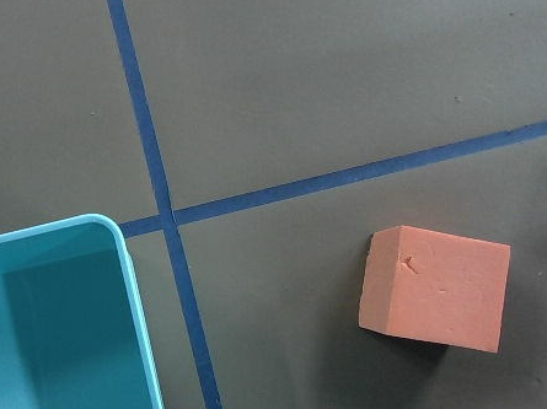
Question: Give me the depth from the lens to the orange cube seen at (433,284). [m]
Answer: 0.313

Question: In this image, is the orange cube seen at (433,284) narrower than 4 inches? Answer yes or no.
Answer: yes

